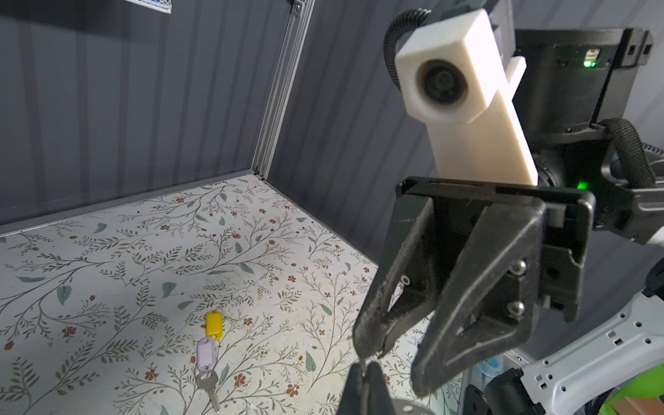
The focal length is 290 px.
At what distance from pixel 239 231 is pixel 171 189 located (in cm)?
18.1

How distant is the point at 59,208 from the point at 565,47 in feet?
2.39

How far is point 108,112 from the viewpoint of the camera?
0.54 m

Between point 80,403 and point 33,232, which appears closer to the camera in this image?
point 80,403

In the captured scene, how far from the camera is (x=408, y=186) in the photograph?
0.18 m

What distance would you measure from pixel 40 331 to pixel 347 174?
2.007 ft

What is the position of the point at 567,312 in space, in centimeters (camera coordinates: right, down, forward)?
(11.4, 4.7, 12.7)

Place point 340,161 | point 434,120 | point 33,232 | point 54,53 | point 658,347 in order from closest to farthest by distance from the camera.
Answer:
point 434,120
point 658,347
point 54,53
point 33,232
point 340,161

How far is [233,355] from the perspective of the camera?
17.28 inches

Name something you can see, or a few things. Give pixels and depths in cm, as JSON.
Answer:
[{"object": "table", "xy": [84, 268], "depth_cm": 47.2}]

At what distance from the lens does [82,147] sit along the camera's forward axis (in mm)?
537

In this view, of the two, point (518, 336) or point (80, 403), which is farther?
point (80, 403)

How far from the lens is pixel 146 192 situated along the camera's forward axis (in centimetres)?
67.9

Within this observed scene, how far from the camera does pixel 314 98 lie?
790 millimetres

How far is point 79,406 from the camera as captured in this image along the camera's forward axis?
34.3 centimetres

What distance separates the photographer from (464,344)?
0.379 ft

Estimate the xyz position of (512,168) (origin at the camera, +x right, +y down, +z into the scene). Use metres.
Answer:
(0.088, -0.018, 0.132)

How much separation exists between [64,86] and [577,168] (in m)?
0.65
